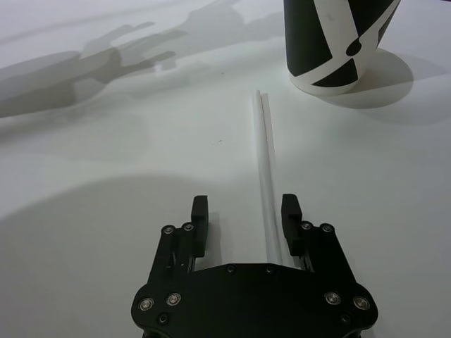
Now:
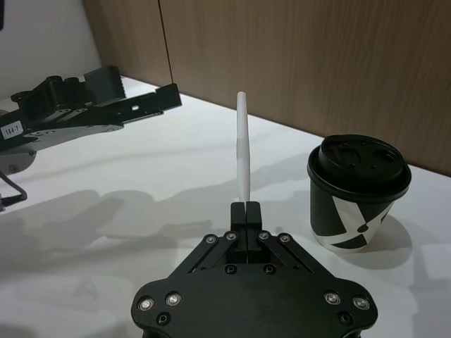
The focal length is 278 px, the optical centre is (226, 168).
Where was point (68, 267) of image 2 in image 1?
out of view
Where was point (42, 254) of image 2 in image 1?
out of view
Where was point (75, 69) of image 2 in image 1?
out of view
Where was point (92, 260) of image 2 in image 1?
[19, 137]
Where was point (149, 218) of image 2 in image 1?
[87, 86]
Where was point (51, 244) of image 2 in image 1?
out of view
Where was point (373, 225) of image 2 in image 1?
[368, 43]
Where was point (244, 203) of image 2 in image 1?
moved
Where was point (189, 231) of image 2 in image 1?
[137, 93]
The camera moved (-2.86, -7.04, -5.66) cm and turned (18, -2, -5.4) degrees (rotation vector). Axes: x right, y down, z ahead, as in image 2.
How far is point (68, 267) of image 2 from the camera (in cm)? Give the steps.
Same point in image 1: out of view, so can't triangulate
Estimated depth: about 30.7 cm
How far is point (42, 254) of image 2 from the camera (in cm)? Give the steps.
Same point in image 1: out of view, so can't triangulate
Estimated depth: about 32.3 cm
